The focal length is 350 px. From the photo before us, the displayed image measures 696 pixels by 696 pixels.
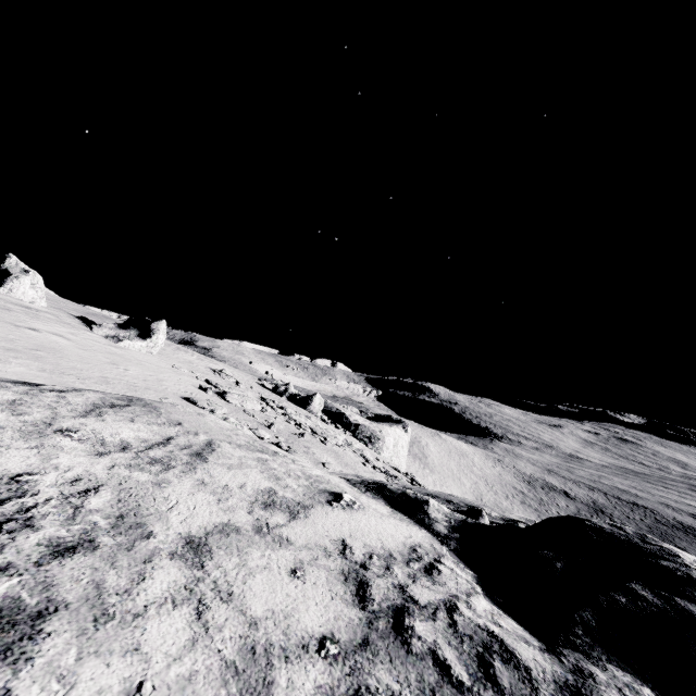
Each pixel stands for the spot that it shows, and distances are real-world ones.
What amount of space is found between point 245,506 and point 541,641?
504 centimetres

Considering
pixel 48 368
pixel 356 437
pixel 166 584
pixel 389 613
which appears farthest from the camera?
pixel 356 437

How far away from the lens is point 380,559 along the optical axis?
589cm

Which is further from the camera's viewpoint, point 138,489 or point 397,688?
point 138,489

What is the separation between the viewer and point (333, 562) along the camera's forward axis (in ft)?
17.9

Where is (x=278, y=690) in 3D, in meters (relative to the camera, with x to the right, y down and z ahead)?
(-0.67, 3.33, 3.39)

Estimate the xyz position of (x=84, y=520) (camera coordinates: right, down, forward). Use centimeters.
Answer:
(-344, 225, 454)

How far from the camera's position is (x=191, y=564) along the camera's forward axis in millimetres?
4457

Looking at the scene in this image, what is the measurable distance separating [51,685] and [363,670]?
2908 millimetres

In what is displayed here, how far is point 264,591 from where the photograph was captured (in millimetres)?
4449

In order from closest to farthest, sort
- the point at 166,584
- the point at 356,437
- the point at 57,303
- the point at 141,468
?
the point at 166,584, the point at 141,468, the point at 57,303, the point at 356,437

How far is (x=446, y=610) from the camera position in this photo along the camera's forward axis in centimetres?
503

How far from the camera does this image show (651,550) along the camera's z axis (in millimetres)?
7484

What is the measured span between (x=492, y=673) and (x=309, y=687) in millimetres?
2342

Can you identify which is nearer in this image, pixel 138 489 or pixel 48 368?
pixel 138 489

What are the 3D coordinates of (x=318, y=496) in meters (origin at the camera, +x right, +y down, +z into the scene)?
(-0.65, 3.23, 7.56)

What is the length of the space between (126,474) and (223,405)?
13494 millimetres

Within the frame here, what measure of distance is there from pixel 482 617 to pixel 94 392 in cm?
1009

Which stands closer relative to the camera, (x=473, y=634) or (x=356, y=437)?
(x=473, y=634)

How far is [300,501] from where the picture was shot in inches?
278

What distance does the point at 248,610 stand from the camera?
4102 mm

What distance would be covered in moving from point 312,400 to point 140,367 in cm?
2414

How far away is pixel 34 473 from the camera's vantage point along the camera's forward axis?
5023mm
